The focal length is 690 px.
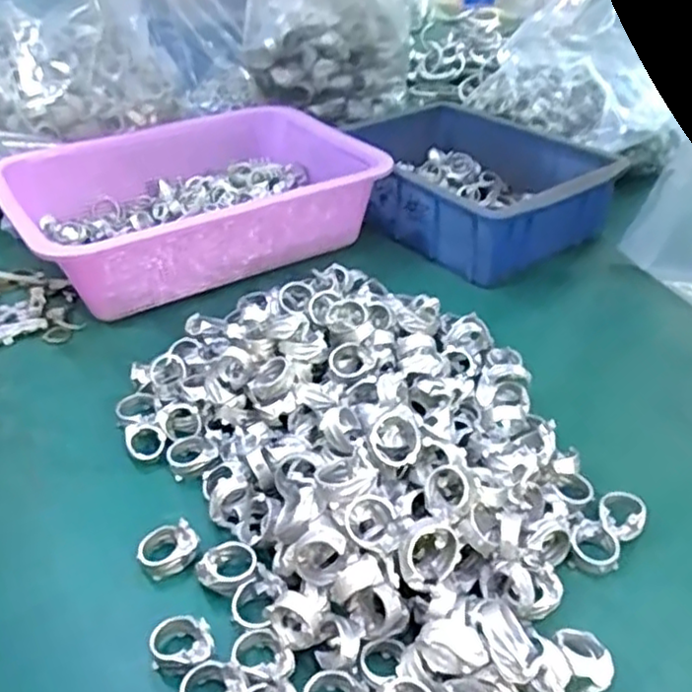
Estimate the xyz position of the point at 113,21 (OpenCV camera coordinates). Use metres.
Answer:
(-0.236, -0.330, 0.704)

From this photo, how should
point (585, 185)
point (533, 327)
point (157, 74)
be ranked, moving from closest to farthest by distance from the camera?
point (533, 327) < point (585, 185) < point (157, 74)

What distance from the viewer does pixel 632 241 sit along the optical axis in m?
0.577

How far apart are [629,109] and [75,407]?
0.572 meters

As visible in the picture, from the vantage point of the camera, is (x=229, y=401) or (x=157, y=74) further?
(x=157, y=74)

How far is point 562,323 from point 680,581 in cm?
23.0

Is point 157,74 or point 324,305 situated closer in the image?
point 324,305

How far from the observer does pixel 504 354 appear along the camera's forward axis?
18.97 inches

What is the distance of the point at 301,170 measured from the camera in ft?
2.221

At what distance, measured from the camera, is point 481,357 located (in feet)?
1.559

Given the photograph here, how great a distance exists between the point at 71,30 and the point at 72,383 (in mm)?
394

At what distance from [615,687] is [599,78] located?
606mm

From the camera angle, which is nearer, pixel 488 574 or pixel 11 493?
pixel 488 574

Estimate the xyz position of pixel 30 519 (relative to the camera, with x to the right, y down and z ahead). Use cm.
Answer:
(-17.5, 9.6, 38.5)

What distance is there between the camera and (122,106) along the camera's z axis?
658mm

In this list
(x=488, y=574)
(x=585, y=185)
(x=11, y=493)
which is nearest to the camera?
(x=488, y=574)

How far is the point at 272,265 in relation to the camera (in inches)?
23.48

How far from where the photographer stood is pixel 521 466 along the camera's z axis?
1.160 feet

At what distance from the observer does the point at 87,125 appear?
0.648 metres

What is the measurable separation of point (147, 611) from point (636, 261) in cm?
46.1

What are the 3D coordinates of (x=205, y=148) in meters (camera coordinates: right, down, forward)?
(-0.142, -0.200, 0.703)

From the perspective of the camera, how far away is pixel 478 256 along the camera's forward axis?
561mm

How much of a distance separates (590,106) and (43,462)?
611 mm
